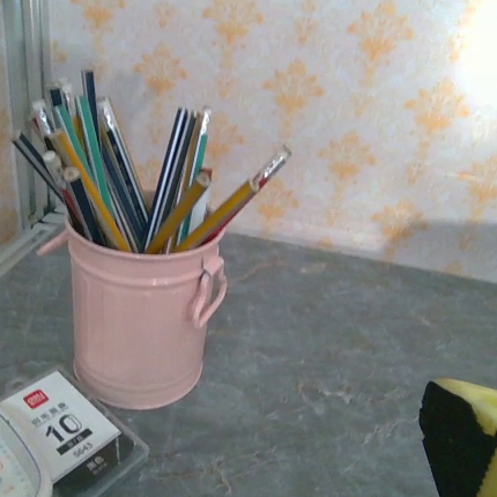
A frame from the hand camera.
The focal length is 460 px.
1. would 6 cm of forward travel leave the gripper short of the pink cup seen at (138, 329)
yep
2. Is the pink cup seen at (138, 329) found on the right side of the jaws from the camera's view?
nope
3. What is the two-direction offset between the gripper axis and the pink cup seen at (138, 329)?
left by 3.2 cm, down by 8.8 cm
